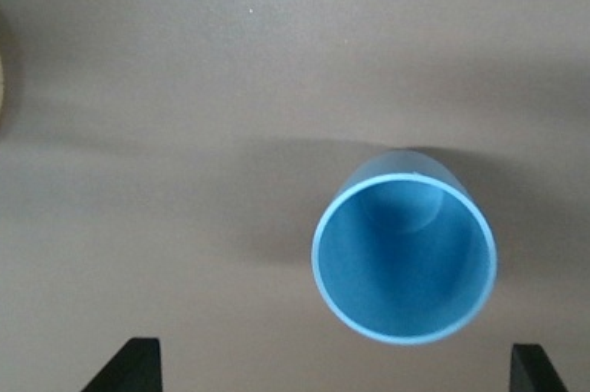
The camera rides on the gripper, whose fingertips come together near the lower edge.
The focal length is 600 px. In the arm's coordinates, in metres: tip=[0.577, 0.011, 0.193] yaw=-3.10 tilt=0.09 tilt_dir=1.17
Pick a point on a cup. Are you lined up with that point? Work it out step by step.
Cup: pixel (405, 244)
Going straight down, the gripper lands at: (369, 199)
Error right in the picture ≈ 0.022 m
Error up in the picture ≈ -0.026 m
Picture right, in the arm's axes = (cos(yaw), sin(yaw)) = (cos(-3.10), sin(-3.10)) = (-0.999, -0.042)
Picture up, in the arm's axes = (-sin(yaw), cos(yaw)) = (0.042, -0.999)
Move = error right × picture right + error up × picture up = 0.022 × (-0.999, -0.042) + (-0.026) × (0.042, -0.999) = (-0.023, 0.025) m
New position = tip + move = (0.577, 0.011) + (-0.023, 0.025) = (0.554, 0.036) m
Length of the move = √((-0.023)² + 0.025²) = 0.034 m
Lined up (within 0.02 m)? 0.034 ≥ 0.02, so no
